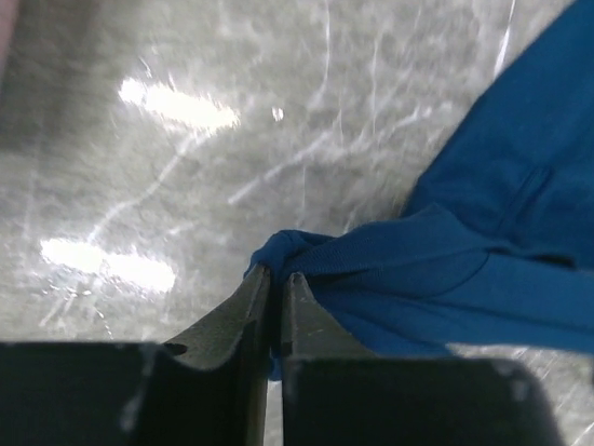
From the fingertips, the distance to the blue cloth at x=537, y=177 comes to twenty-four centimetres.
